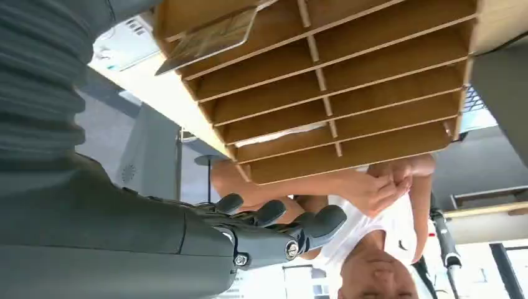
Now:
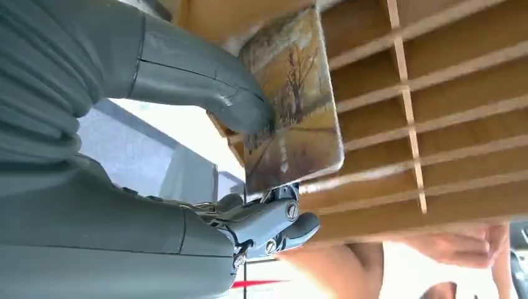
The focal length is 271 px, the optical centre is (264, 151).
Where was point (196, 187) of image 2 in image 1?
[159, 156]
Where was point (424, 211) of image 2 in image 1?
[339, 154]
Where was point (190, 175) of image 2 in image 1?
[153, 144]
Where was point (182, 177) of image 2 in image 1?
[144, 145]
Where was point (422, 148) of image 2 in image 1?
[334, 108]
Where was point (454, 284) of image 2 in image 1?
[384, 232]
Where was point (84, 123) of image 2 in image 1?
hidden
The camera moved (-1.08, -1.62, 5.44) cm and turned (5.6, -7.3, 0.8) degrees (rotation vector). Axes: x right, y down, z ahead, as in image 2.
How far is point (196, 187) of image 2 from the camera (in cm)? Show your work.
Same point in image 1: (159, 156)
Lens distortion: small
Without the rotation = (159, 156) rotated by (-5.6, 7.3, -0.8) degrees = (197, 183)
Parallax in y = 183 - 187 = -4 px, too small to triangulate
Depth by eye ≈ 136.6 cm
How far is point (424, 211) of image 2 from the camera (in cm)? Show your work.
Same point in image 1: (339, 154)
Lens distortion: small
Without the rotation = (339, 154) rotated by (-5.6, 7.3, -0.8) degrees = (379, 180)
Parallax in x = 379 - 424 = -45 px
Pixels from centre = 379 - 264 = 115 px
Depth = (focal length · move right - pixels from centre · move ahead) / parallax = (271 · (-1.08) - 115 · 5.44) / (-45) = (-292.68 - 625.6) / (-45) = -918.28 / (-45) = 20.4 cm
